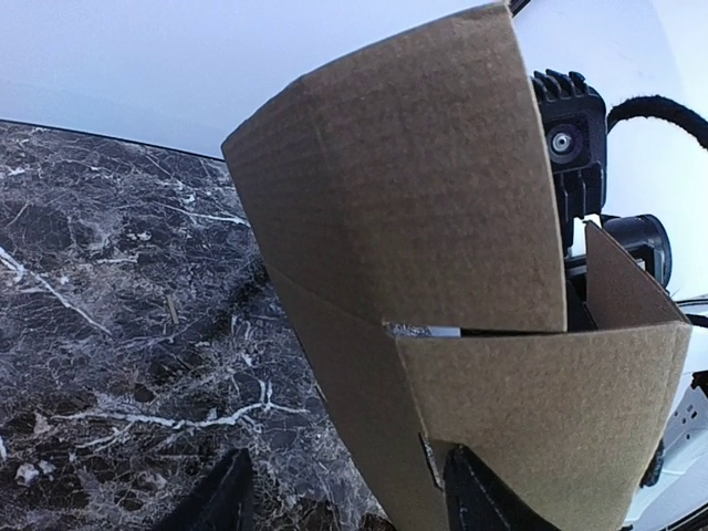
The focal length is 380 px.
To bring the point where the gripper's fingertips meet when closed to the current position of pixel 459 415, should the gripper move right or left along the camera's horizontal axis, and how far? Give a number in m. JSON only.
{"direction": "right", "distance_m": 0.024}

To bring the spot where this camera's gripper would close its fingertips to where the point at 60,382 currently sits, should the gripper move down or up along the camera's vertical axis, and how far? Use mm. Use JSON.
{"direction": "down", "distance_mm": 27}

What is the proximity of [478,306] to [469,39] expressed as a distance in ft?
0.16

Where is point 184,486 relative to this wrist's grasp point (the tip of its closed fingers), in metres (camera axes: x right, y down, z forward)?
(-0.116, 0.101, 0.130)

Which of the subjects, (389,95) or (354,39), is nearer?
(389,95)

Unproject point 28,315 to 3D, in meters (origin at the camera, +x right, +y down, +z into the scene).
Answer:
(-0.237, 0.037, 0.214)

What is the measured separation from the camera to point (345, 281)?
0.09 metres

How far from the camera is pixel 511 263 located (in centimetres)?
6.5

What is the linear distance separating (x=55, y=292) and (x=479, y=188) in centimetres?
31.6

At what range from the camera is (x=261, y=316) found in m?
0.40

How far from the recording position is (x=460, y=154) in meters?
0.06

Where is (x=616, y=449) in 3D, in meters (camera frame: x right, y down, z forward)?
(0.066, 0.044, 0.068)

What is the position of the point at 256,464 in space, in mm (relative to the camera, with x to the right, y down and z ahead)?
(-72, 160, 275)

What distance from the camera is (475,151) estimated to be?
61 millimetres

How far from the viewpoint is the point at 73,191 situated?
316mm

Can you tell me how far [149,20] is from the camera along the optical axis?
13.43 inches

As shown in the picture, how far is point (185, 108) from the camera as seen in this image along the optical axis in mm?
477

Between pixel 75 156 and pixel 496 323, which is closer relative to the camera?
pixel 496 323

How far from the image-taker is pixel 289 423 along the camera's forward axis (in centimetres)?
32.7

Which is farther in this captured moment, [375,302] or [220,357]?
[220,357]

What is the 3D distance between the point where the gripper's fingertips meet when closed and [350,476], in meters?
0.28

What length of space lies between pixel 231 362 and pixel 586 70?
0.75 metres

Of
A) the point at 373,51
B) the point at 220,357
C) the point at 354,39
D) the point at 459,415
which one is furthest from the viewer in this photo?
the point at 354,39

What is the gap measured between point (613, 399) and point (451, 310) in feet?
0.14

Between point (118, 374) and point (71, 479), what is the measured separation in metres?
0.09

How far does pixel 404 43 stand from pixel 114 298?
12.35 inches

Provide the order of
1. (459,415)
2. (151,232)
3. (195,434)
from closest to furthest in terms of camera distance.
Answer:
(459,415), (195,434), (151,232)
